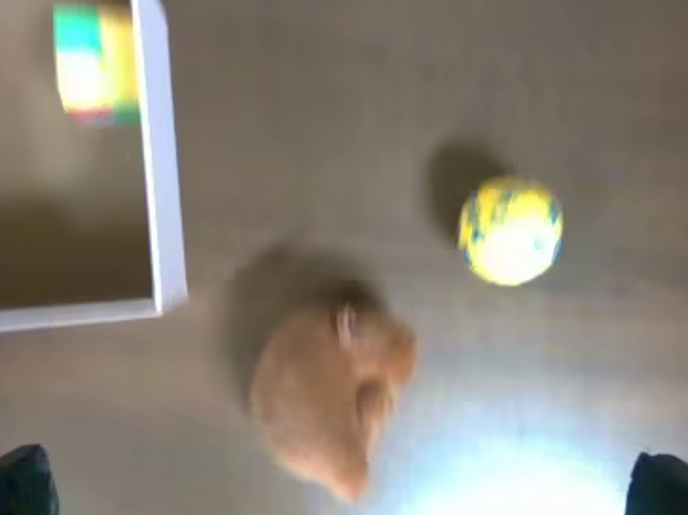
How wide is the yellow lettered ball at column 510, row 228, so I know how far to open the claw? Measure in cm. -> 6 cm wide.
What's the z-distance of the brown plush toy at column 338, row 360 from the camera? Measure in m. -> I'd estimate 0.36 m.
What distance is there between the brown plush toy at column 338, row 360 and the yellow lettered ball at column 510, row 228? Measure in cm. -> Around 13 cm, point to point.
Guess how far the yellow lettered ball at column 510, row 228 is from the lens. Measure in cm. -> Maybe 38 cm.
